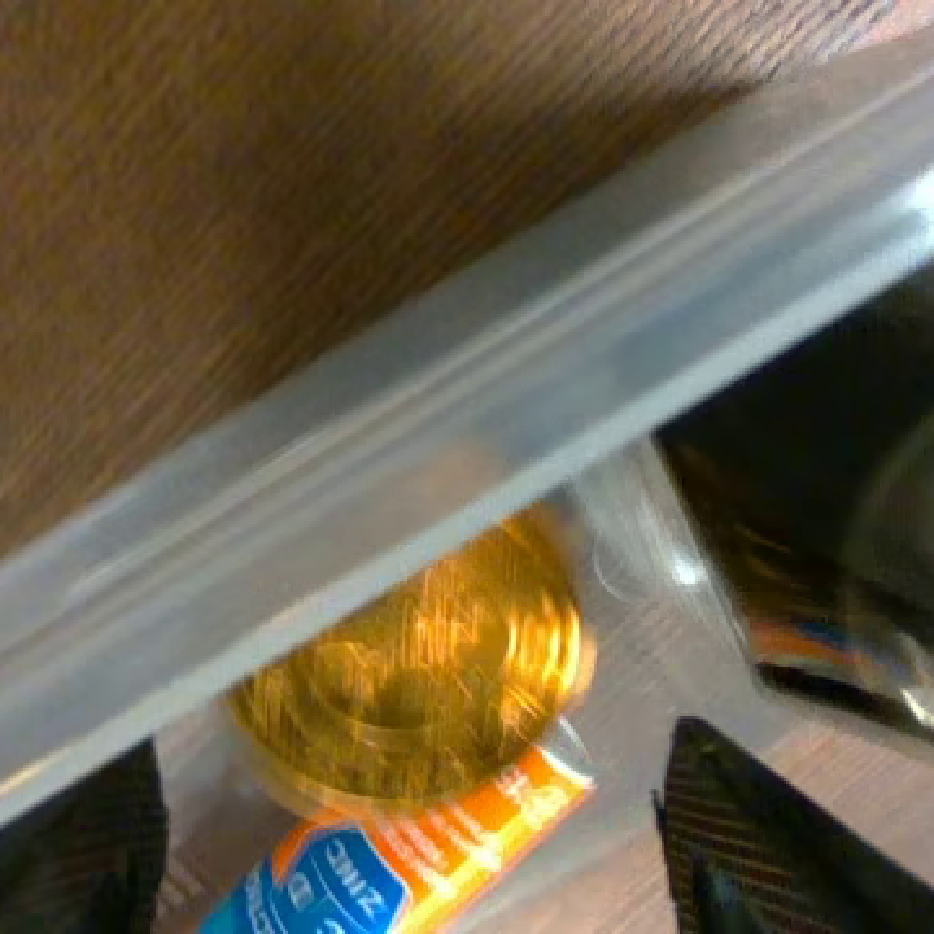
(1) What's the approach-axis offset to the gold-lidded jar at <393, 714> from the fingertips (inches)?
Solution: 1.7 inches
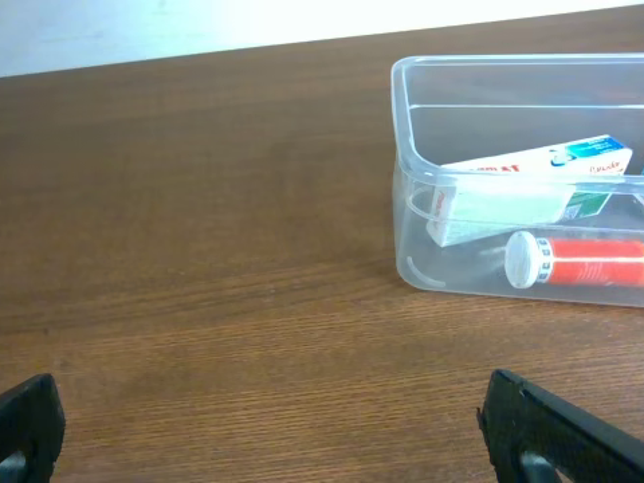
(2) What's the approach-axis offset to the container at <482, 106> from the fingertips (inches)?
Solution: 9.6 inches
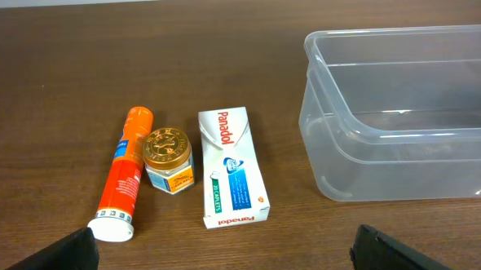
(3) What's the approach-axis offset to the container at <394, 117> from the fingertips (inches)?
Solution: 8.8 inches
